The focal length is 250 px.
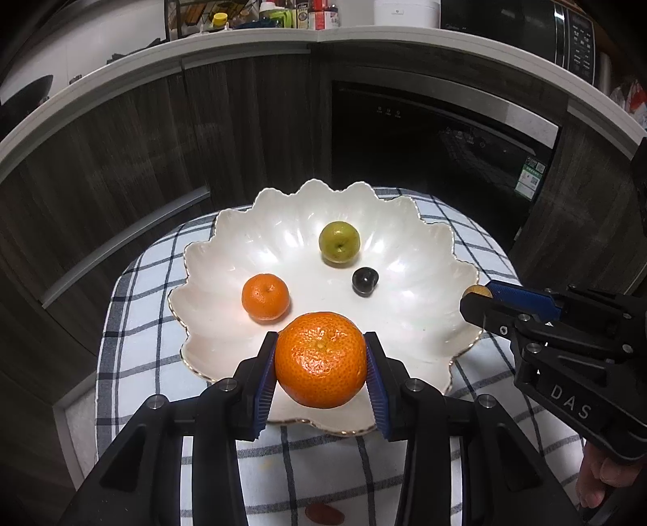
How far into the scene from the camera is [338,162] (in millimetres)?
736

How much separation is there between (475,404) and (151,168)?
63.2 cm

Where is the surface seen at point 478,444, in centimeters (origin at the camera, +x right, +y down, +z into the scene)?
(4.6, 4.9, 4.9)

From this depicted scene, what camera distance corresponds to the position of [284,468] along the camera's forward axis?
15.5 centimetres

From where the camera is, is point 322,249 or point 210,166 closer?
point 322,249

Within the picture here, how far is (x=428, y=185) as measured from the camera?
548mm

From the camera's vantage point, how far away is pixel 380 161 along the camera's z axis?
2.026ft

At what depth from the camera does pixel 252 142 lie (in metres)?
0.573

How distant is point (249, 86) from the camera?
45.9cm

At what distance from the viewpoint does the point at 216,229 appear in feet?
0.842

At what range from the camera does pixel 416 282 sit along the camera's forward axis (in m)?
0.264

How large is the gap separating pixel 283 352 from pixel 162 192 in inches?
22.67

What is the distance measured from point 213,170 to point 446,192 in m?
0.577

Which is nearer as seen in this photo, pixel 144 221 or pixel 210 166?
pixel 144 221

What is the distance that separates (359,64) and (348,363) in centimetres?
68.6

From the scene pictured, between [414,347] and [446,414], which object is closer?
[446,414]

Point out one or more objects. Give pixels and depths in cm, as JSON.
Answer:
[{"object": "white scalloped gold-edged ceramic bowl", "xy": [409, 227], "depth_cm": 27.7}, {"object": "smaller orange mandarin", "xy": [266, 296], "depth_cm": 22.2}, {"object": "large dimpled orange mandarin", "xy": [320, 359], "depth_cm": 9.2}, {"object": "dark glossy berry", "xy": [364, 281], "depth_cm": 25.0}, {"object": "round yellow-green fruit", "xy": [339, 242], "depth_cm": 26.6}]

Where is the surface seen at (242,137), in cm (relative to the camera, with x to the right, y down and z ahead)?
(-19.9, -35.3, 54.6)
